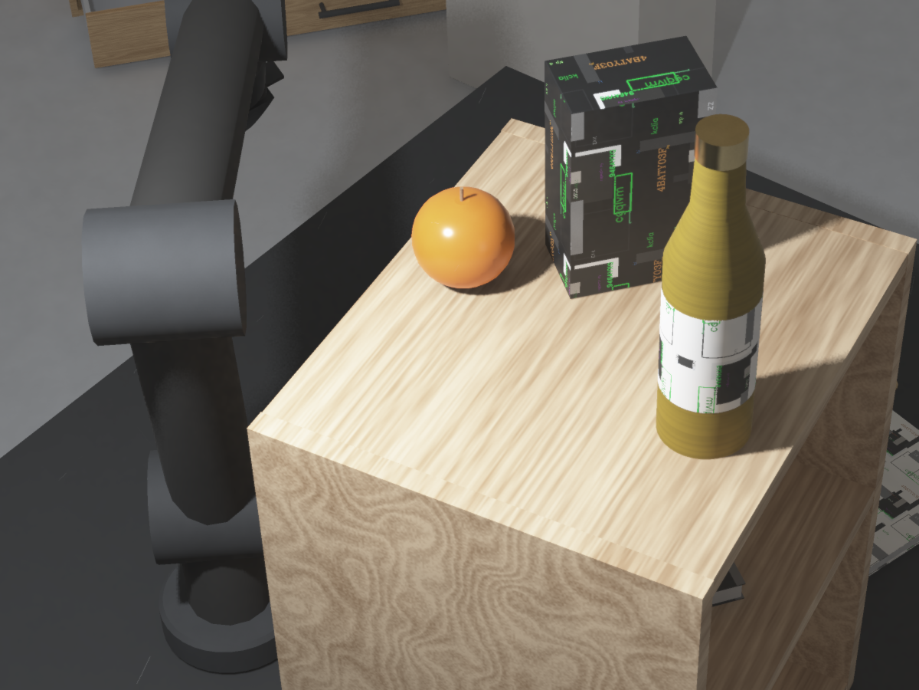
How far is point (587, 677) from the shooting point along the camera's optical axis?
1.38 metres

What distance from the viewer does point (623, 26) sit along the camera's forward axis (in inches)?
126.43

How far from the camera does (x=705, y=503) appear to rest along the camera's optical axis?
133.2 centimetres

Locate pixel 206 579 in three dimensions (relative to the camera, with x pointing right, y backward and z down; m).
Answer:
(-0.209, -1.814, 0.193)

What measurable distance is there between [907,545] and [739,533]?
0.66 m

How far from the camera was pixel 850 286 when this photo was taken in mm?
1474

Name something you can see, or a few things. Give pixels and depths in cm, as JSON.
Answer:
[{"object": "bottle", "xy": [711, 303], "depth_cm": 127.2}]

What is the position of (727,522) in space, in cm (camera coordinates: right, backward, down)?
(16.1, -131.9, 10.6)

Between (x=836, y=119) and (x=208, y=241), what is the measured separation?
2103 mm

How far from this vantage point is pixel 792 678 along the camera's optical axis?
1.81 metres

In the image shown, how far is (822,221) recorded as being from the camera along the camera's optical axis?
5.001ft

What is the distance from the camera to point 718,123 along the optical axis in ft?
4.03

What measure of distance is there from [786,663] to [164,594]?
0.53 m

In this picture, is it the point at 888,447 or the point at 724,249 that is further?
the point at 888,447

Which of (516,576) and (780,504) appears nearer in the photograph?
(516,576)

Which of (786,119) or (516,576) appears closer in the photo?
(516,576)

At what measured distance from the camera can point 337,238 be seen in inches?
89.68

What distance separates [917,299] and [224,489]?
2.643 ft
